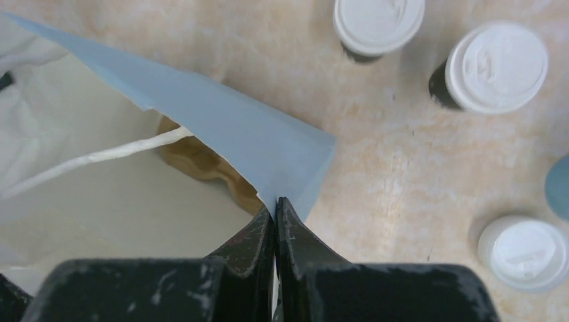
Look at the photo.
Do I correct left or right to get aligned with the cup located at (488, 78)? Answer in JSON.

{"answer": "right"}

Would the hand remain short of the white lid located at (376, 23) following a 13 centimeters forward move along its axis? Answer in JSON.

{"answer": true}

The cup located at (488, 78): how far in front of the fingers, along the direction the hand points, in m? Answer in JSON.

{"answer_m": 0.162}

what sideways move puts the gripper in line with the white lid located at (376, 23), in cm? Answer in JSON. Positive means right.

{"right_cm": 9.6}

